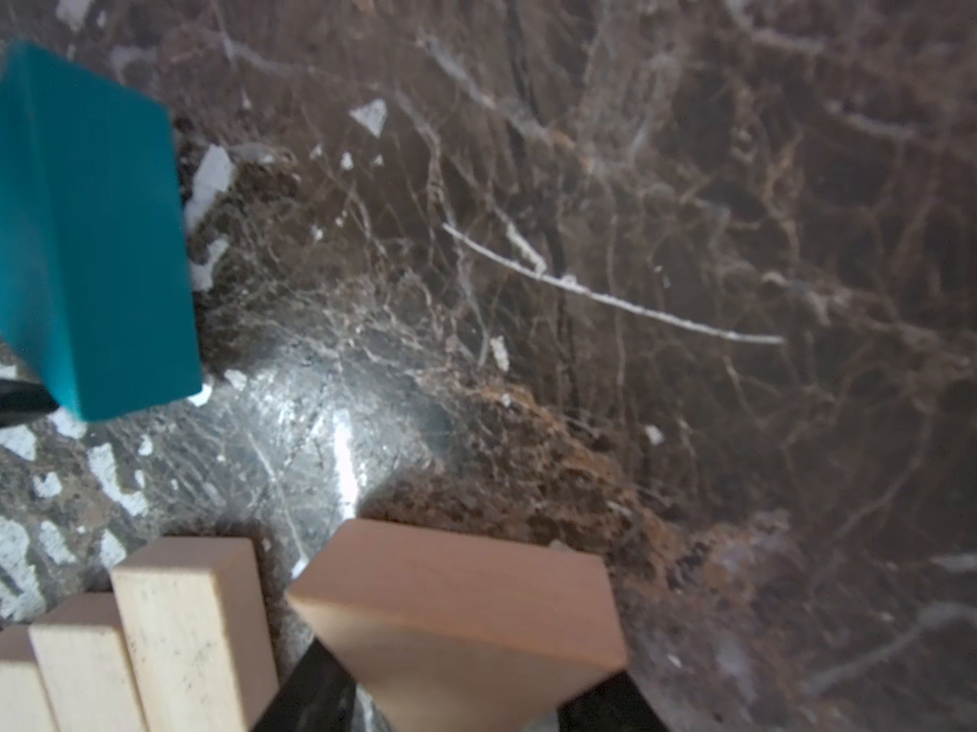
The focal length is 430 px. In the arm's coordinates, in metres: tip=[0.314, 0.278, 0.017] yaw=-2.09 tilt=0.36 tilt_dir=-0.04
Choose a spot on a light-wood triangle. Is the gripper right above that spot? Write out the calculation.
Light-wood triangle: pixel (461, 622)
Where the gripper would land: (454, 628)
Error right in the image ≈ 0.005 m
Error up in the image ≈ 0.018 m
Image right, in the arm's axes = (cos(yaw), sin(yaw)) = (cos(-2.09), sin(-2.09)) = (-0.496, -0.868)
Image up, in the arm's axes = (-sin(yaw), cos(yaw)) = (0.868, -0.496)
Move = error right × image right + error up × image up = 0.005 × (-0.496, -0.868) + 0.018 × (0.868, -0.496) = (0.013, -0.013) m
New position = tip + move = (0.314, 0.278) + (0.013, -0.013) = (0.327, 0.265) m
Length of the move = √(0.013² + (-0.013)²) = 0.018 m
Lined up (within 0.02 m)? 0.018 < 0.02, so yes
